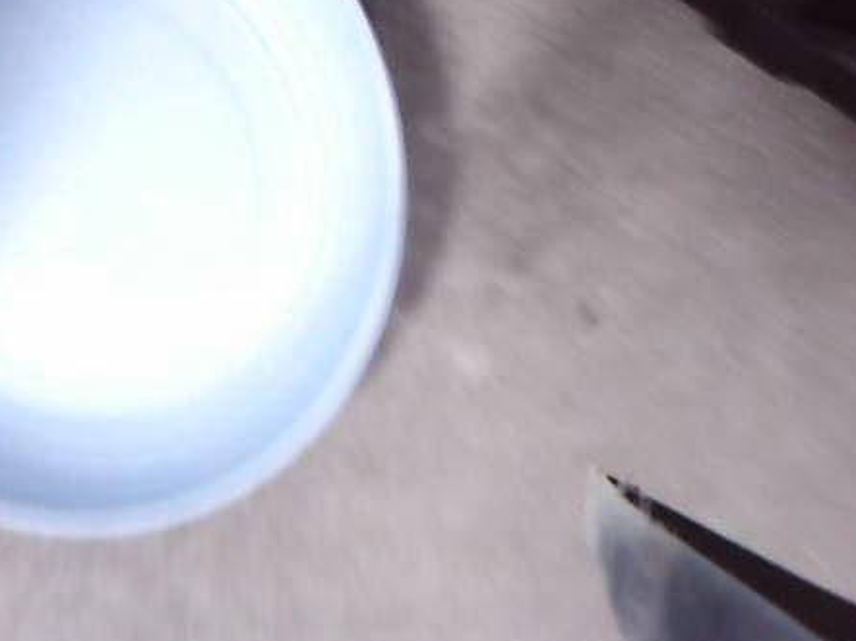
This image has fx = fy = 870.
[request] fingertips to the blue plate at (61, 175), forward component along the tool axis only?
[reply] 14.9 centimeters
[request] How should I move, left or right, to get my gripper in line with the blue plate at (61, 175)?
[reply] left
